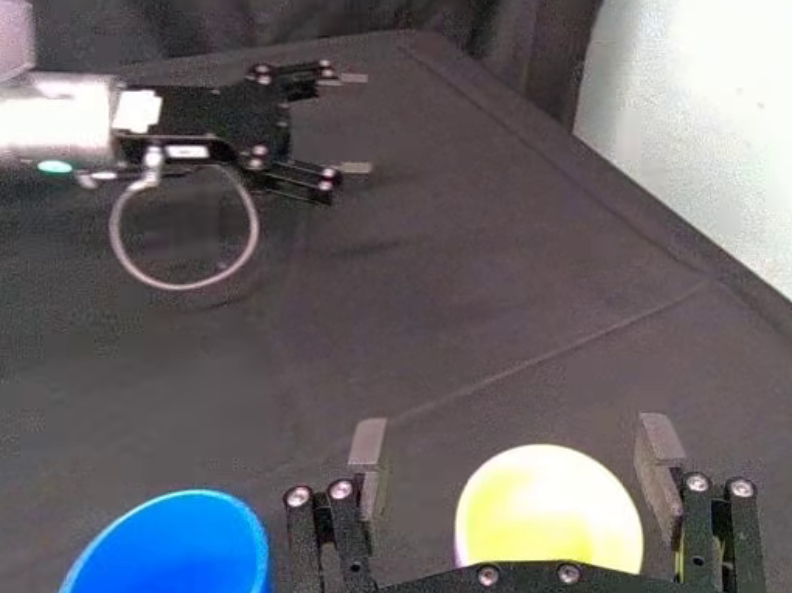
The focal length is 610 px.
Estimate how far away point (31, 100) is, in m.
0.330
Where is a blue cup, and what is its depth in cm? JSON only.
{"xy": [165, 554], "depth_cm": 23.5}
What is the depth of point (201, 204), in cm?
50.6
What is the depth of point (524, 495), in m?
0.231
